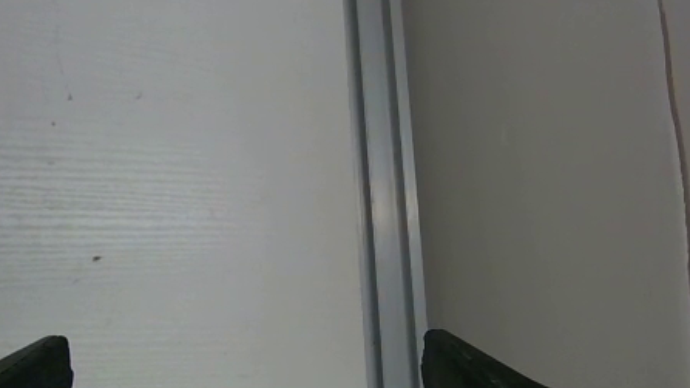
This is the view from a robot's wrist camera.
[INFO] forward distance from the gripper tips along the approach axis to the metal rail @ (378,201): 22.0 centimetres
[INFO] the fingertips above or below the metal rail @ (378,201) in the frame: below
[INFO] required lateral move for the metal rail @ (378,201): right
